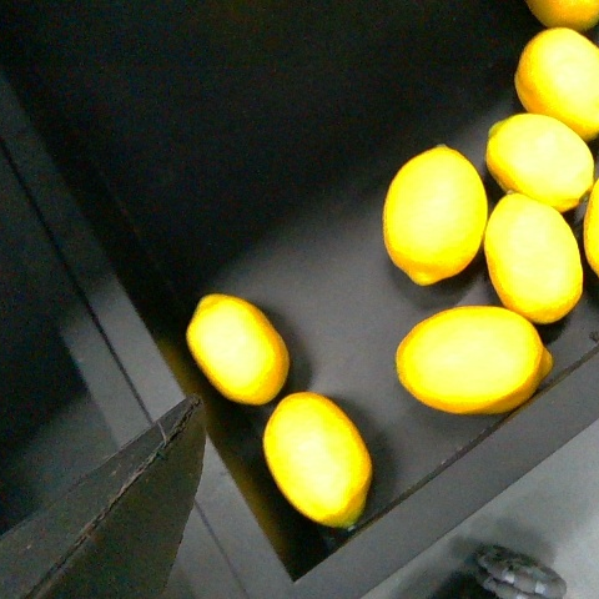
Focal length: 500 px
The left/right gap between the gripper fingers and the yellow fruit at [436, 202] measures 3 centimetres to the right.
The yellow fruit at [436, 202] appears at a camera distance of 30 centimetres.
